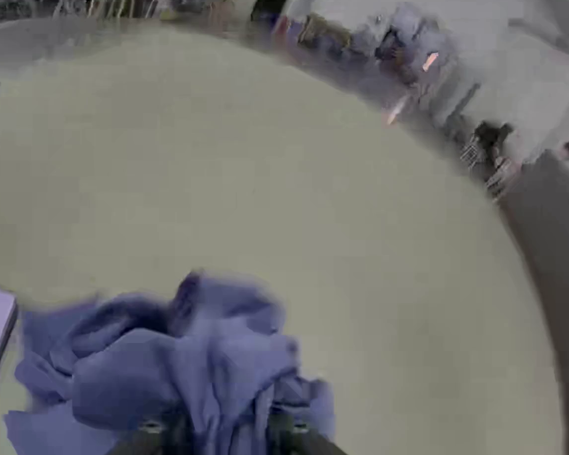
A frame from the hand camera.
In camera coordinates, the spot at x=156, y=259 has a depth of 10.9 inches.
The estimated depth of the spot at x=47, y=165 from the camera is 11.2 inches.
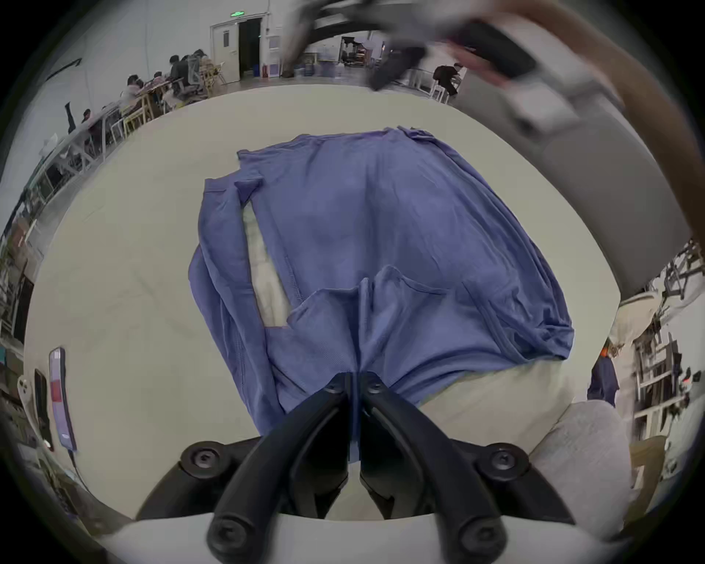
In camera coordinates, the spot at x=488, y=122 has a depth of 30.6 inches.
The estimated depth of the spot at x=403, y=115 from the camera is 21.2 inches.
